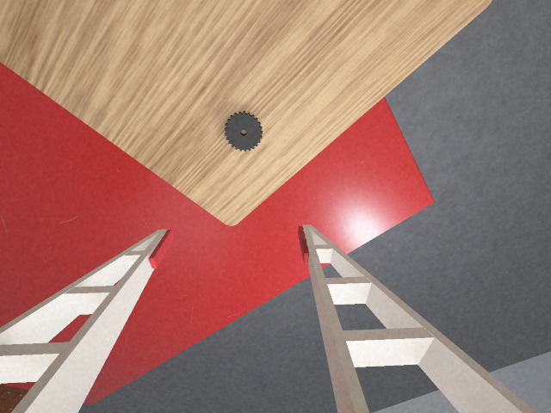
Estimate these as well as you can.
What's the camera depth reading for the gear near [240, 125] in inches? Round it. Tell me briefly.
The range from the camera to the gear near [240, 125] is 11 inches.

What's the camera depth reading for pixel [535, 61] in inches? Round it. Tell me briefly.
The range from the camera to pixel [535, 61] is 40 inches.

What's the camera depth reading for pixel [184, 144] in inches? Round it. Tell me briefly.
The range from the camera to pixel [184, 144] is 12 inches.

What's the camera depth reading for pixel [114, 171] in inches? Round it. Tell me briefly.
The range from the camera to pixel [114, 171] is 12 inches.

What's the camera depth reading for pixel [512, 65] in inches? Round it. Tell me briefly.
The range from the camera to pixel [512, 65] is 40 inches.

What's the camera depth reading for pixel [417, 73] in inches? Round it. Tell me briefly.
The range from the camera to pixel [417, 73] is 40 inches.

